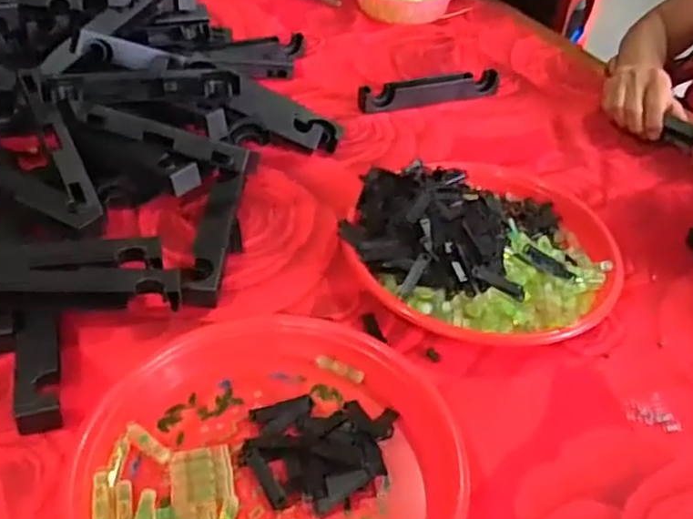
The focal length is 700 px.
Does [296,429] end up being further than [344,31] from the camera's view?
No

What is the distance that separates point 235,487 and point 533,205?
42.3cm

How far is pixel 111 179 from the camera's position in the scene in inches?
28.04

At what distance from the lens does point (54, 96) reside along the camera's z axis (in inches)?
27.93

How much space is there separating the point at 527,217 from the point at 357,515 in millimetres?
368

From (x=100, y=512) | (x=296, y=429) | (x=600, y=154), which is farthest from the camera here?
(x=600, y=154)

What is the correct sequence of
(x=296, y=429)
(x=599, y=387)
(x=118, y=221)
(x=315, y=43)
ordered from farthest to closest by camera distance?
(x=315, y=43), (x=118, y=221), (x=599, y=387), (x=296, y=429)

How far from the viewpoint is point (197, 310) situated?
0.62 m

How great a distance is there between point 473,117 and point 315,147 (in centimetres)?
22.1

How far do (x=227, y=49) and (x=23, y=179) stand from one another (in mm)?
393

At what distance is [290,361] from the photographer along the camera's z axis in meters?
0.56

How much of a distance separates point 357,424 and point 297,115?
0.40 metres

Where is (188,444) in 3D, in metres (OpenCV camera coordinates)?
(-0.112, 0.130, 0.509)

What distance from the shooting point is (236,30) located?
1062mm

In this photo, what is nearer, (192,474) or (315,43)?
(192,474)

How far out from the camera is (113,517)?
0.46 metres

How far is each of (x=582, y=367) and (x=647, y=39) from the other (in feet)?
2.01

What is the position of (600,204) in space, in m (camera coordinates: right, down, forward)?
(0.276, -0.060, 0.757)

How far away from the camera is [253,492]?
0.48 m

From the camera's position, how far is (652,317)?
631 mm

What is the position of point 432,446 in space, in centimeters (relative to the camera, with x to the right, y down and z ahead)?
(6.1, 13.1, 50.4)

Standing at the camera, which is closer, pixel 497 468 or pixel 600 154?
pixel 497 468

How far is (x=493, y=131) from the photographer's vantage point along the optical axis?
0.86m
